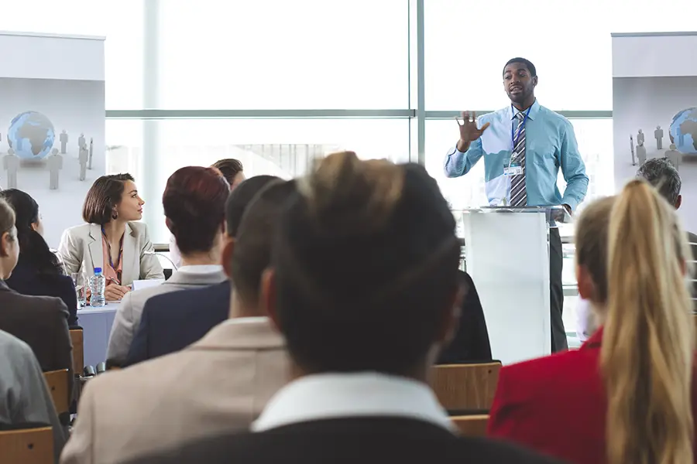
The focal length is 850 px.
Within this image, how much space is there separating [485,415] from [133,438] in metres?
0.90

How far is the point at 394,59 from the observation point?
841cm

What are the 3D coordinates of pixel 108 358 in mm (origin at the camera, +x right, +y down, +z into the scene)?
(-761, 401, 2703)

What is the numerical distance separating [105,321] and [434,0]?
522cm

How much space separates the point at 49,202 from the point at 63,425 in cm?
436

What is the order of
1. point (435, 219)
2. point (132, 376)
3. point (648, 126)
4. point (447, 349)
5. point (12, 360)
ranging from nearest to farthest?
point (435, 219), point (132, 376), point (12, 360), point (447, 349), point (648, 126)

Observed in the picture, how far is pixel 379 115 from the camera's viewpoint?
839cm

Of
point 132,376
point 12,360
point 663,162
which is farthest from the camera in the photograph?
point 663,162

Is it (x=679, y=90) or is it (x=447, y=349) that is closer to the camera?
(x=447, y=349)

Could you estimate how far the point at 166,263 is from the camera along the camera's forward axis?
319 inches

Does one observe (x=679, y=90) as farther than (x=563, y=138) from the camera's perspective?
Yes

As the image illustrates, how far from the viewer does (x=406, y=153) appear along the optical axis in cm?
822

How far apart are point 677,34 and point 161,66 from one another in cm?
461

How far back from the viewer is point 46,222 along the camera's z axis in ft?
23.2

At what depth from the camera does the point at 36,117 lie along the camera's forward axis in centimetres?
711

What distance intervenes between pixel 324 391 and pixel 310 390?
0.01m

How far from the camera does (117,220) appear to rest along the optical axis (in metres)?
5.48

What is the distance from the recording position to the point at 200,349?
4.60 ft

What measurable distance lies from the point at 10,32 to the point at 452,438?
7.34 metres

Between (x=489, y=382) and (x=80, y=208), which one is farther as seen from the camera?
(x=80, y=208)

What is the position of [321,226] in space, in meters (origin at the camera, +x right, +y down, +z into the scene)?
(-0.02, 0.00, 0.65)

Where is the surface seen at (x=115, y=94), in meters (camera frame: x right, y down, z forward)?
(-2.20, -1.29, 8.04)

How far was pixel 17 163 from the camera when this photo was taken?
7.03 metres
